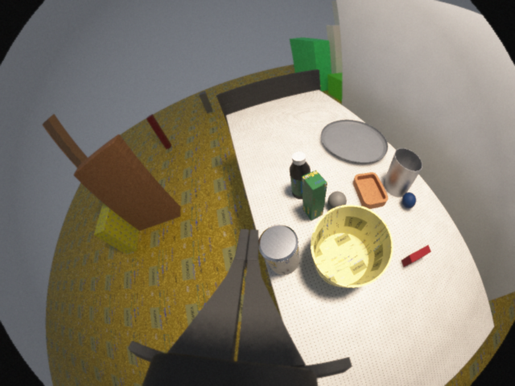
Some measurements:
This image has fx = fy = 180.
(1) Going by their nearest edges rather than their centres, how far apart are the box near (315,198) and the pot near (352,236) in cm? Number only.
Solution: 4.3
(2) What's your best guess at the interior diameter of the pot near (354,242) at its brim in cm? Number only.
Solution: 14.4
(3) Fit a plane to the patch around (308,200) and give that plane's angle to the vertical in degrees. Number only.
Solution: 0
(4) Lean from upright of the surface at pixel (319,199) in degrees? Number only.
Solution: 0
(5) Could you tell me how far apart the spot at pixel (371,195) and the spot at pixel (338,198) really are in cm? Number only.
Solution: 11.6
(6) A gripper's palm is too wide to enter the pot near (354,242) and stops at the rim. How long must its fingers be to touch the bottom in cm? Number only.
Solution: 9.6
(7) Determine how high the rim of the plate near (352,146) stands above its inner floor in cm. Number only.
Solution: 1.3
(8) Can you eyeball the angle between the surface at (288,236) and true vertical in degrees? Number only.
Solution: 90
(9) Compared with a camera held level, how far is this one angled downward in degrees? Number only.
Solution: 51
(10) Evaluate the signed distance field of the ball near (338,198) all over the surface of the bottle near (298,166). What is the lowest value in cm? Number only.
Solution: 5.3
